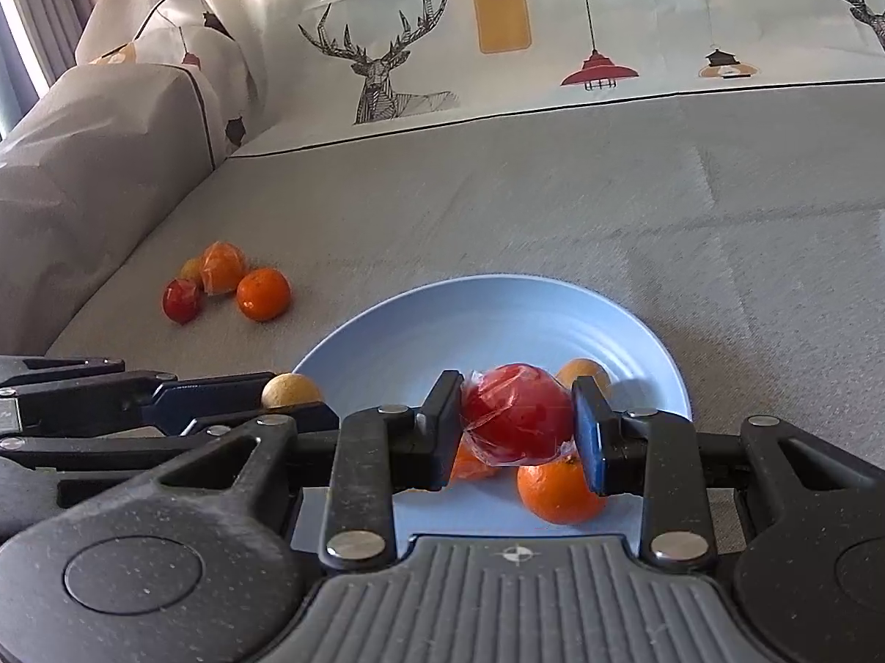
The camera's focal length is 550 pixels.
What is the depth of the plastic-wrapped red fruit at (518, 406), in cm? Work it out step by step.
Actual span ~ 2.6 cm
Edges: (518, 363), (518, 467)
Span in pixels = 467 - 363 = 104 px
Depth = focal length * actual span / span in pixels = 550 * 2.6 / 104 = 13.8 cm
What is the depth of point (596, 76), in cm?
55.6
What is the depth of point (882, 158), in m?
0.363
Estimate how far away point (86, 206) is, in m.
0.370
